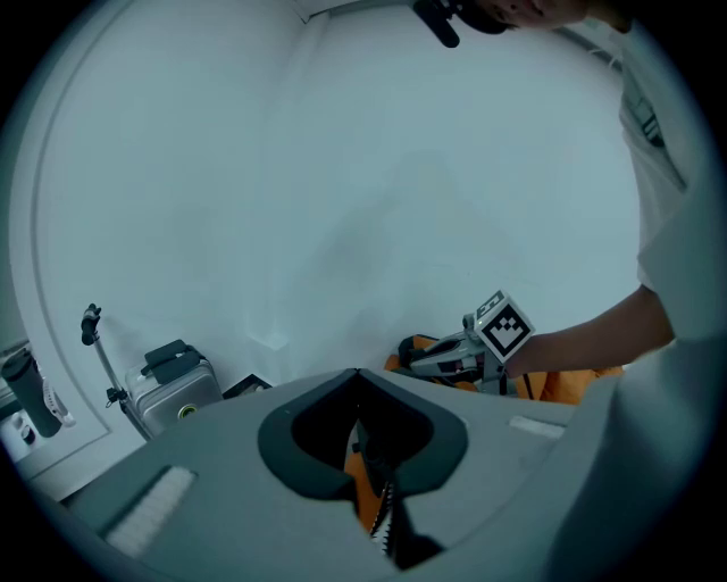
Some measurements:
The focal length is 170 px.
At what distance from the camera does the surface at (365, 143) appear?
The camera sees the surface at (365, 143) at a depth of 23.9 inches.

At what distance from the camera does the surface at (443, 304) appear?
The camera sees the surface at (443, 304) at a depth of 25.7 inches.

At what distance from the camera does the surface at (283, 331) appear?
The camera sees the surface at (283, 331) at a depth of 37.5 inches.

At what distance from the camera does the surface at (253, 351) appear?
The camera sees the surface at (253, 351) at a depth of 36.9 inches.

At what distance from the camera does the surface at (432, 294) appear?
The camera sees the surface at (432, 294) at a depth of 25.9 inches.

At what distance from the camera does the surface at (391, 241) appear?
The camera sees the surface at (391, 241) at a depth of 26.2 inches.

